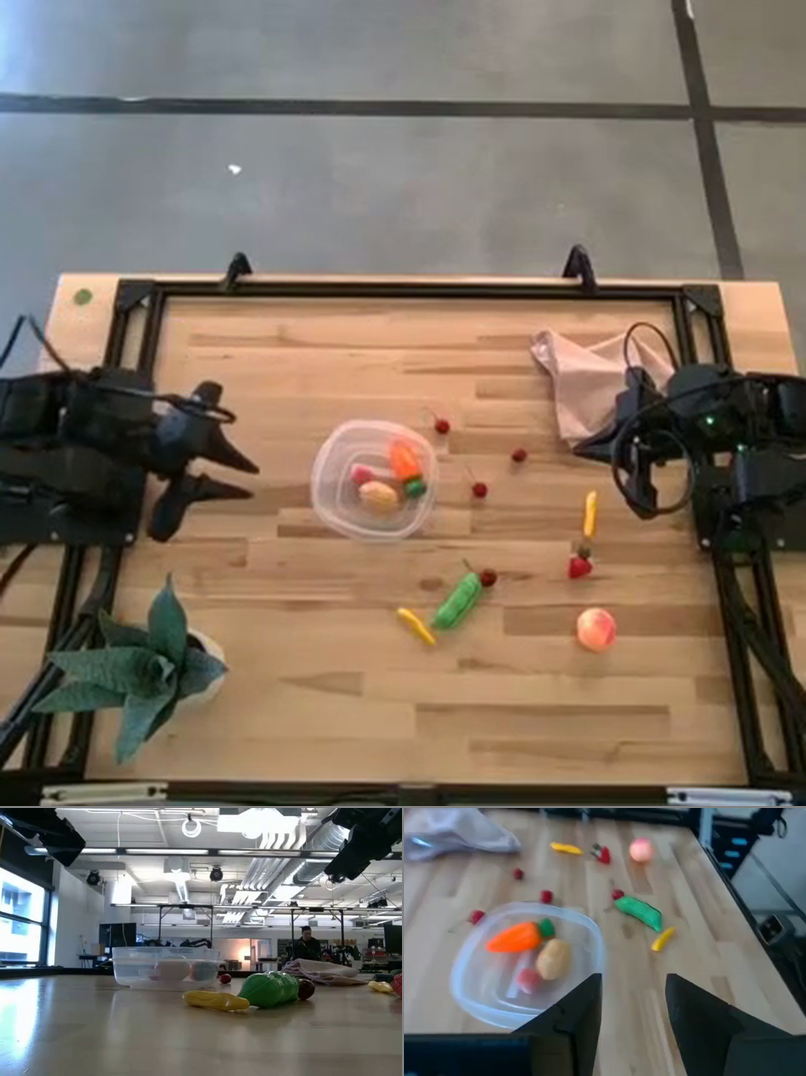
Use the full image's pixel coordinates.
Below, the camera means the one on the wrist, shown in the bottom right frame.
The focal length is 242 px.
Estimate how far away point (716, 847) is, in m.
0.766
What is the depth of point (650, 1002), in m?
0.325
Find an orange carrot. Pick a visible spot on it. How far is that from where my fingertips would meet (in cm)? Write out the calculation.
Where the fingertips would meet: pixel (638, 986), depth: about 11.0 cm
Orange carrot: pixel (514, 936), depth: about 31.1 cm
Forward = object depth - fingertip depth = 31.1 - 11.0 = 20.1 cm
Right of the fingertips: about -14.2 cm
Down from the fingertips: about -3.0 cm
Distance = sqrt(forward^2 + right^2 + down^2) = sqrt(20.1^2 + (-14.2)^2 + (-3.0)^2) = 24.8 cm
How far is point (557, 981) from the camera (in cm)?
31.8
